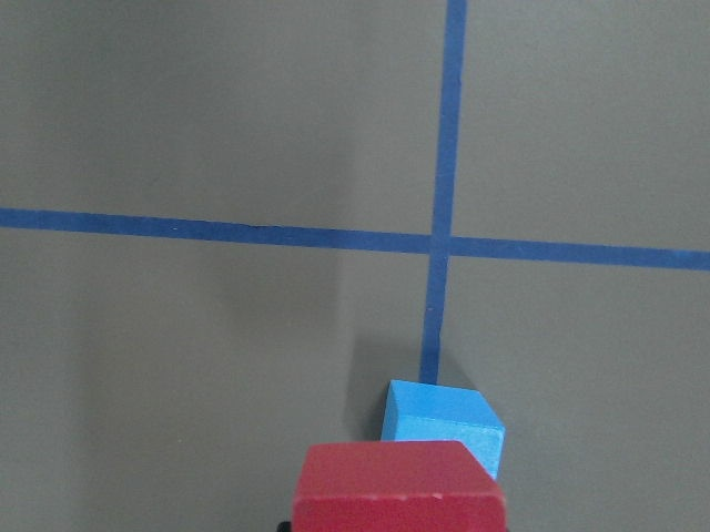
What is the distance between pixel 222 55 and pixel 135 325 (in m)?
0.145

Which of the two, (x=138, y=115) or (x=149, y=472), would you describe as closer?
(x=138, y=115)

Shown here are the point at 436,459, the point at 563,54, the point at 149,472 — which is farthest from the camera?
the point at 149,472

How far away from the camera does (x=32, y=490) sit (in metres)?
0.281

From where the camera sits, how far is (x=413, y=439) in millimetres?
221

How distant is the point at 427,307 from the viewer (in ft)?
0.883

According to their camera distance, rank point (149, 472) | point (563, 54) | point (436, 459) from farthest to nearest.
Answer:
point (149, 472) > point (563, 54) > point (436, 459)

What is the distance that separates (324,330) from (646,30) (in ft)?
0.724

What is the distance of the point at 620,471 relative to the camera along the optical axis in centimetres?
27.9

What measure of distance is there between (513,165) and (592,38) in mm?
73

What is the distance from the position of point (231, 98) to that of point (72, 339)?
0.152 metres

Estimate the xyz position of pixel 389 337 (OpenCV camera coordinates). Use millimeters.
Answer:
(18, 37, 271)

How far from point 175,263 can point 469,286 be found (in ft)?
0.502

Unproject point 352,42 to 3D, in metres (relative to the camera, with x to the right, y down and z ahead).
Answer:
(-0.001, -0.112, 0.255)

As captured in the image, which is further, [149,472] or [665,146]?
[149,472]

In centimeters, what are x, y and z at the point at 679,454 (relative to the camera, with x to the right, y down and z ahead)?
(17.6, 10.1, 27.8)

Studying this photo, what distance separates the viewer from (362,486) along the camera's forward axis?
0.131m

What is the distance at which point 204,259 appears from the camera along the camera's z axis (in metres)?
0.267

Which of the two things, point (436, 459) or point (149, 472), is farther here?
point (149, 472)

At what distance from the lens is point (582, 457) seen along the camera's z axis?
0.912 feet

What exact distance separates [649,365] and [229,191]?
23.8cm

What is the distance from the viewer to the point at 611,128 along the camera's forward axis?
0.259 meters

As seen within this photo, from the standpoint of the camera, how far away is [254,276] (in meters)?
0.268
